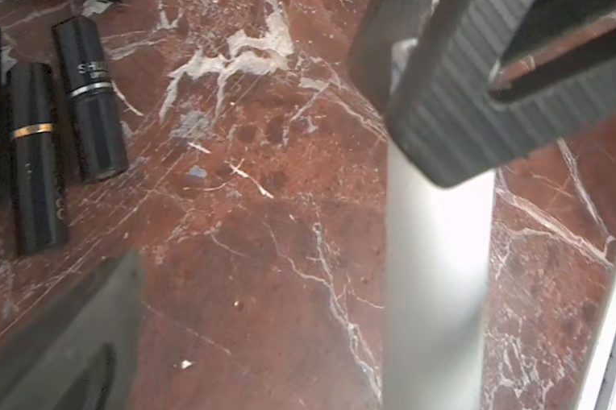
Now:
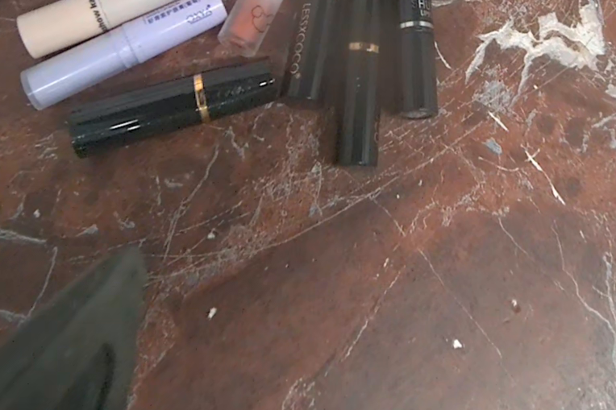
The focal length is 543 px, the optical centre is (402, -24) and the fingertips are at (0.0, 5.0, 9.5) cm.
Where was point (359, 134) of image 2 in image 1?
[42, 218]
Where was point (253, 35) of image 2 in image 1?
out of view
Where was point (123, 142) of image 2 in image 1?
out of view
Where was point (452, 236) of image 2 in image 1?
[167, 270]
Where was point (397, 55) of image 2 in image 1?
[75, 124]
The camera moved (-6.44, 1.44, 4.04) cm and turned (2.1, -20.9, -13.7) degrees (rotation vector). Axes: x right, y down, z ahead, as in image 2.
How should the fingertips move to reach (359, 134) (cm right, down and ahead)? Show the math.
Same point in image 1: (42, 218)
Lens distortion: small
With the camera's turn undone = (42, 218) rotated by (-2.1, 20.9, 13.7) degrees = (236, 143)
Disparity in x = 236 - 359 = -123 px
Pixels from centre = 236 - 402 = -166 px
Depth = (focal length × move right - pixels from centre × move ahead) / disparity = (543 × (-6.44) - (-166) × 4.04) / (-123) = (-3496.92 - (-670.64)) / (-123) = -2826.28 / (-123) = 23.0 cm
Right of the camera ≈ -1.8 cm
Down from the camera ≈ 6.3 cm
Offset = (right, down, depth) - fingertips = (-1.8, 6.3, 23.0) - (0.0, 5.0, 9.5) = (-1.8, 1.3, 13.5) cm
Between the fingers? no
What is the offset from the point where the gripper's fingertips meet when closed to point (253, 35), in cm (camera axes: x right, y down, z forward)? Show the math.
Same point in image 1: out of view, so can't triangulate
Depth by eye ≈ 24.3 cm
Right of the camera ≈ -6.6 cm
Down from the camera ≈ 2.5 cm
Offset = (right, down, depth) - fingertips = (-6.6, 2.5, 24.3) - (0.0, 5.0, 9.5) = (-6.6, -2.5, 14.8) cm
Between the fingers? no
